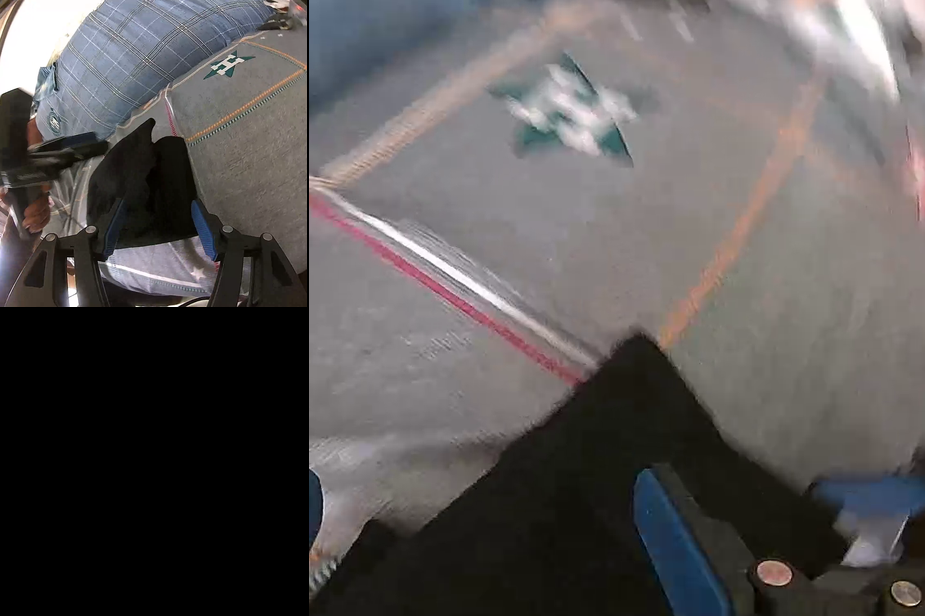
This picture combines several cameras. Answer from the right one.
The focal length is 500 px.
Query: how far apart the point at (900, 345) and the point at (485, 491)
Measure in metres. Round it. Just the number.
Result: 0.25
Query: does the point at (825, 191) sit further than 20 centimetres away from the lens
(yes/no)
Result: yes
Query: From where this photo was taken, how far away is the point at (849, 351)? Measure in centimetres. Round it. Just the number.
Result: 26
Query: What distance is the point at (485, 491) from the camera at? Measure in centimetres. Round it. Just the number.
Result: 18
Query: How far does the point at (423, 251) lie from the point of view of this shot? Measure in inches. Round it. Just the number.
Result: 9
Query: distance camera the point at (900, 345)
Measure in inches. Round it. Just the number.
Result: 11
